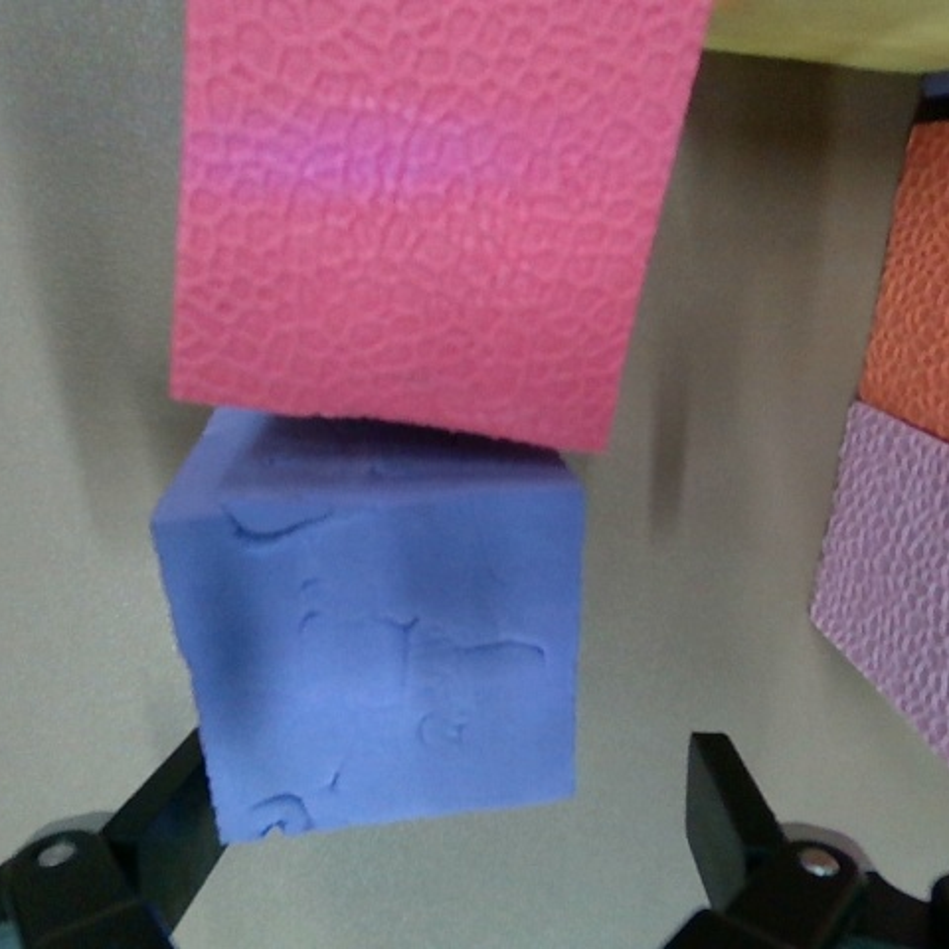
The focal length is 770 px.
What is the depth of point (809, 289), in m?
0.166
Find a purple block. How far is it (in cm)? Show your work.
Position in the image: (388, 615)
Edges: (176, 633), (580, 581)
Apparent size = sqrt((580 - 176)^2 + (633 - 581)^2) = 407 px
Physical size ≈ 5.6 cm
Depth = focal length * physical size / apparent size = 770 * 5.6 / 407 = 10.6 cm
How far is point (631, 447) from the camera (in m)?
0.173
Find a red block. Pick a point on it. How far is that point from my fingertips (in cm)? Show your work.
Where the fingertips would meet: at (464, 772), depth ≈ 16.4 cm
Red block: at (430, 208), depth ≈ 9.3 cm
Ahead = object depth - fingertip depth = 9.3 - 16.4 = -7.1 cm
Right of the fingertips ≈ 0.0 cm
Down from the fingertips ≈ -9.6 cm
Total distance = sqrt(ahead^2 + right^2 + down^2) = sqrt((-7.1)^2 + 0.0^2 + (-9.6)^2) = 11.9 cm
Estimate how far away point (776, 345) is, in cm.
17.0
